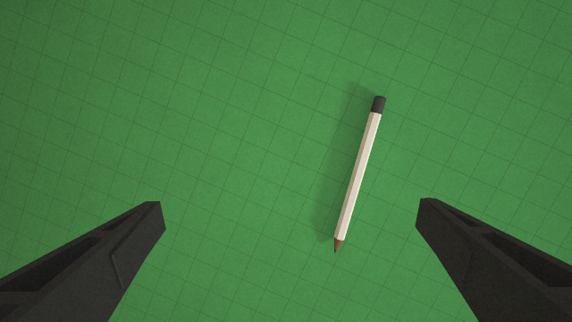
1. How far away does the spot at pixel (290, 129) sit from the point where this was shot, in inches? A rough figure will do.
7 inches
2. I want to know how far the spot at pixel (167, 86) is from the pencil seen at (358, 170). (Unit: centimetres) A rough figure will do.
15 centimetres
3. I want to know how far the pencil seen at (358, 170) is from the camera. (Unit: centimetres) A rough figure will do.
18 centimetres
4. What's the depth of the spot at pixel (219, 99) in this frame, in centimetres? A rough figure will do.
19 centimetres
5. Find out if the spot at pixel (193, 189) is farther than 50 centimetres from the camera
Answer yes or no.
No
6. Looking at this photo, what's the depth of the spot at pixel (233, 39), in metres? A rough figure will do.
0.18 metres
